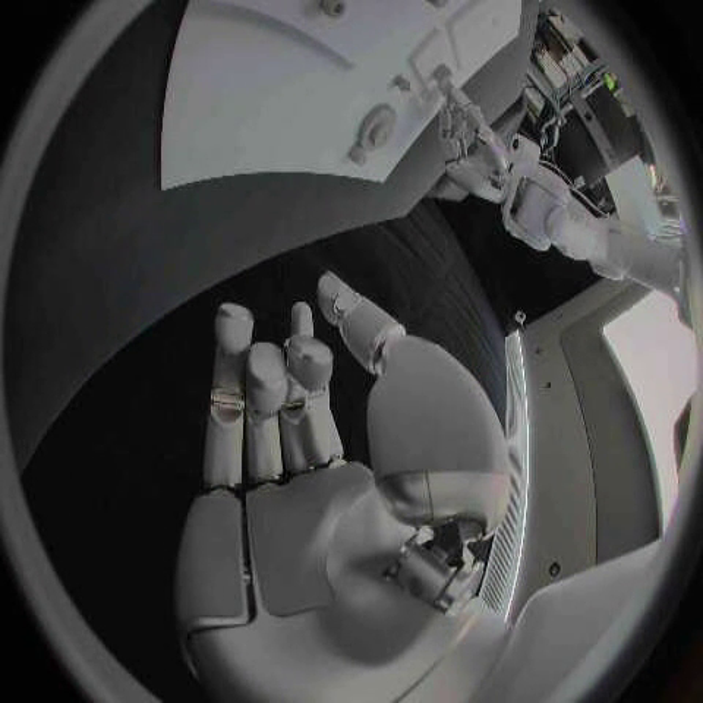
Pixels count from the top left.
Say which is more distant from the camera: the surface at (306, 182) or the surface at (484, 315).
surface at (484, 315)
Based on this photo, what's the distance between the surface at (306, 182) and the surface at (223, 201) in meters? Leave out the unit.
0.12
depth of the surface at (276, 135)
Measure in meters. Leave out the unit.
0.13
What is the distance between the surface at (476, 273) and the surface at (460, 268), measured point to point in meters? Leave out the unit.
0.73
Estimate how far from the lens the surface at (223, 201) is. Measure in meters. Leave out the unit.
0.16
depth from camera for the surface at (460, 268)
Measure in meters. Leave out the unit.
2.19
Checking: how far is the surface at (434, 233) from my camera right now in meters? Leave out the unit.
1.98
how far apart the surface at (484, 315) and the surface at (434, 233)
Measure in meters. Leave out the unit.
1.18
